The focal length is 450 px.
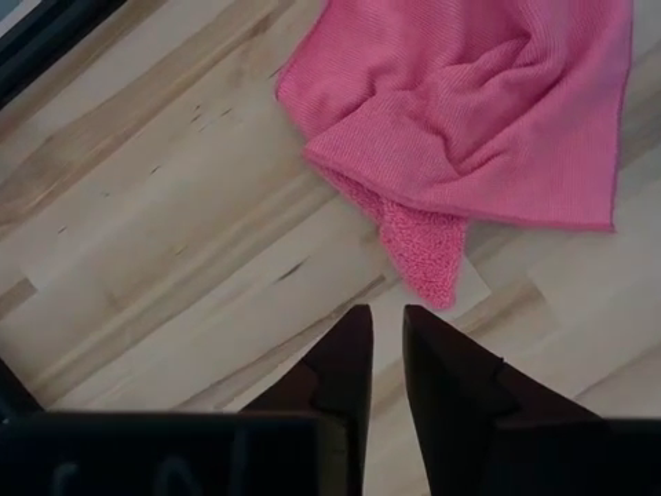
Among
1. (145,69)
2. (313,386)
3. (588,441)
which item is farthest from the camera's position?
(145,69)

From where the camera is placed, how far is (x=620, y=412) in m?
0.296

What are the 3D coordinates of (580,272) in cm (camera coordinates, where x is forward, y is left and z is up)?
(28.6, -16.5, -1.6)

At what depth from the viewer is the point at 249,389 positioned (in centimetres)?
31.0

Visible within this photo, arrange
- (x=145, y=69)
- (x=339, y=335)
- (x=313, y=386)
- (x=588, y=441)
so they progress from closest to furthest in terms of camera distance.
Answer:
(x=588, y=441) → (x=313, y=386) → (x=339, y=335) → (x=145, y=69)

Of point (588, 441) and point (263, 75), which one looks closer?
point (588, 441)

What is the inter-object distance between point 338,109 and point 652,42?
0.656 ft

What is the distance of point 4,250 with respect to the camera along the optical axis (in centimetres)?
30.9

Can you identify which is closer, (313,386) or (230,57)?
(313,386)

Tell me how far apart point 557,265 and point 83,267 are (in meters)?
0.317

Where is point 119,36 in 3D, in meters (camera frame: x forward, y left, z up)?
(0.288, 0.134, 0.134)

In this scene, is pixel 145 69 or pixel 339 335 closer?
pixel 339 335

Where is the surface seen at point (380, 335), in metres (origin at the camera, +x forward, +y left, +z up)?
(0.299, -0.034, -0.059)

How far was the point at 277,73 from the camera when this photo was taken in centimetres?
28.3

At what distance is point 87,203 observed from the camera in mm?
301

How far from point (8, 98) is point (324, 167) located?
213 millimetres

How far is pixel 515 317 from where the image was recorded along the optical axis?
292 millimetres

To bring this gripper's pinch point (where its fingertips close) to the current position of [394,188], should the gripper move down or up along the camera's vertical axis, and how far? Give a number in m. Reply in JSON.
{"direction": "up", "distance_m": 0.055}

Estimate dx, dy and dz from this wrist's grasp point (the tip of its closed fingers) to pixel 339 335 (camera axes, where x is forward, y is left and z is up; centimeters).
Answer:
(-2.3, 1.3, 0.3)

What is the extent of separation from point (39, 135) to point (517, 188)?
1.017ft

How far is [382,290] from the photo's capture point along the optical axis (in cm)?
29.5

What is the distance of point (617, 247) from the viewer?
0.929ft

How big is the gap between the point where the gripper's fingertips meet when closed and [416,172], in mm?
167

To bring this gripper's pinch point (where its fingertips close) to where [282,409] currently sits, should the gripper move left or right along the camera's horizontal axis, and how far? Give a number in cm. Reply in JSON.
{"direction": "left", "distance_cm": 2.1}

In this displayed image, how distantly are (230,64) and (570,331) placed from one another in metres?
0.283

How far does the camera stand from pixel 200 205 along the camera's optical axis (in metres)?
0.296

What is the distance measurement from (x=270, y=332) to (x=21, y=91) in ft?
0.744
